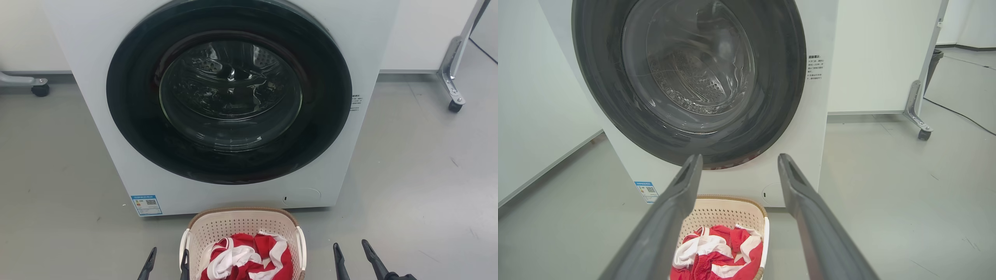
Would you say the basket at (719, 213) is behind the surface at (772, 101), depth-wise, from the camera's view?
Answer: yep
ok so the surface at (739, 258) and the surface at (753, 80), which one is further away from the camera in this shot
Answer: the surface at (739, 258)
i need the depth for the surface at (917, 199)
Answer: 61 cm
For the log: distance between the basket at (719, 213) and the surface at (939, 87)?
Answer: 180 cm
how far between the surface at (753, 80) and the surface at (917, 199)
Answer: 66 cm
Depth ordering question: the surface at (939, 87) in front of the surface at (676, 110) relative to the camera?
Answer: nope
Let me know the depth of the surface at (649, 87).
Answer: 49 cm
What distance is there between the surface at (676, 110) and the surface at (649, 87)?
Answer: 8 cm
